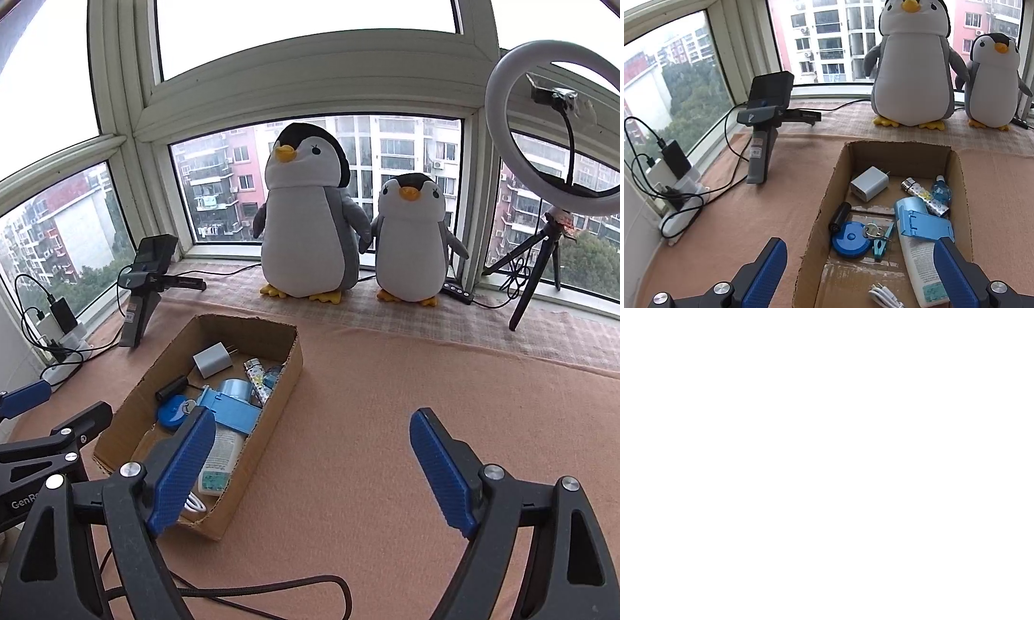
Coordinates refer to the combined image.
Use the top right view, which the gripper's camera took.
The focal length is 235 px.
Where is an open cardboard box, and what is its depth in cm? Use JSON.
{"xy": [823, 214], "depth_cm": 27.6}
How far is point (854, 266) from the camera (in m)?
0.275
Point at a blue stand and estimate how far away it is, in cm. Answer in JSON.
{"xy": [924, 225], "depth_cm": 26.6}
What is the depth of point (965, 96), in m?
0.470
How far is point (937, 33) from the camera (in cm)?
36.0
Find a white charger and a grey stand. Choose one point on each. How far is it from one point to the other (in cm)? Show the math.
White charger: pixel (869, 184), depth ≈ 33.5 cm
Grey stand: pixel (768, 115), depth ≈ 36.8 cm
Gap across the image ≈ 20.5 cm
Depth gap = 36.8 − 33.5 = 3.3 cm
Total distance = √(gap across the image² + depth gap²) = √(20.5² + 3.3²) = 20.8 cm
